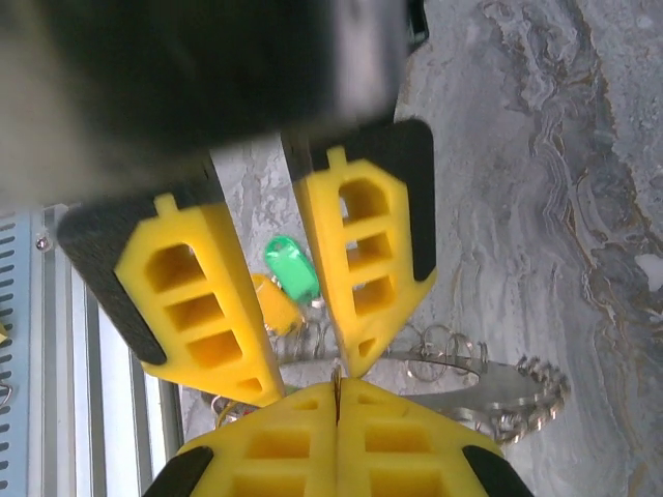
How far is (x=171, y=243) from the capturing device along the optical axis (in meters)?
0.08

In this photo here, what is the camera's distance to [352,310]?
96 millimetres

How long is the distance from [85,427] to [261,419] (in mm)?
240

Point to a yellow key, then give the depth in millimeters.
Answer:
(271,302), 250 millimeters

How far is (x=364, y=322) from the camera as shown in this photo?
0.10 metres

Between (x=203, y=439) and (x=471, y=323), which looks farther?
(x=471, y=323)

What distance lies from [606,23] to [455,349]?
25.6cm

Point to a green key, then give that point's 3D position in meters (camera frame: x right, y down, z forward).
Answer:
(292, 271), at (-0.025, 0.014, 0.249)

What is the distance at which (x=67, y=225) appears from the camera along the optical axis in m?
0.07

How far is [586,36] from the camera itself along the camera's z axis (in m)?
0.28

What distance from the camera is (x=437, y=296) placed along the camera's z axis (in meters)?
0.24

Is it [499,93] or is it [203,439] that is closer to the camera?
[203,439]

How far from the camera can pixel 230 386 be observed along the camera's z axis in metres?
0.10

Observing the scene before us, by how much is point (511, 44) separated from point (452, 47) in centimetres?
4.2

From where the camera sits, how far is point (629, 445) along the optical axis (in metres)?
0.21

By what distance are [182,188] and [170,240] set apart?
0.01 metres

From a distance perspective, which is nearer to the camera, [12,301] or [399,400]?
[399,400]

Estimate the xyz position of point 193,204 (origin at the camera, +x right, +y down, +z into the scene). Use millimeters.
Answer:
(-26, -8, 76)

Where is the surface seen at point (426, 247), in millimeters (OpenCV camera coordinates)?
(22, 0, 94)
